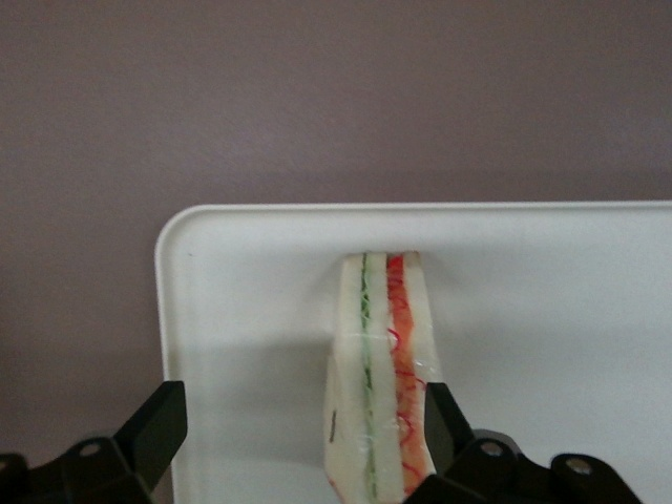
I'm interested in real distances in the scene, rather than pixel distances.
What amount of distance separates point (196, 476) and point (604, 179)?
33.5 cm

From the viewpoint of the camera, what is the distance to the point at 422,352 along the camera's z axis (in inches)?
7.87

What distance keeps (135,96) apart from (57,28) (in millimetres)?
58

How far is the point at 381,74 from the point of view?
0.809ft

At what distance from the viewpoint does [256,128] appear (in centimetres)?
25.1

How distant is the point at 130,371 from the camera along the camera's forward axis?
0.273 meters

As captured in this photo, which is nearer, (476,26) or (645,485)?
(476,26)

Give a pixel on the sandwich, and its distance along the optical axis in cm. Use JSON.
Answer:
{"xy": [380, 368], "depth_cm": 19.6}

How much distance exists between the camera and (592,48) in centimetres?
24.5

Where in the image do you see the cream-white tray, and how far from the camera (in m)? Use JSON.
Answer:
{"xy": [546, 305], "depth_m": 0.267}

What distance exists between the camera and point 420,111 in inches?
9.84

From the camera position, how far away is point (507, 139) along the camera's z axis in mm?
253

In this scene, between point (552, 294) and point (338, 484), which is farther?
point (552, 294)

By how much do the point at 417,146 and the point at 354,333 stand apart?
0.407ft

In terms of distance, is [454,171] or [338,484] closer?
[338,484]

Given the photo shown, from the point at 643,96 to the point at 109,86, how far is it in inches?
12.88

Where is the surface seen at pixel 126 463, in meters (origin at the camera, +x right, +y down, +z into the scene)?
(-0.057, 0.055, 0.108)

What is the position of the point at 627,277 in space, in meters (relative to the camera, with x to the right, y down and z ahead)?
(0.189, 0.013, 0.266)

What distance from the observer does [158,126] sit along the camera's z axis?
0.251 metres
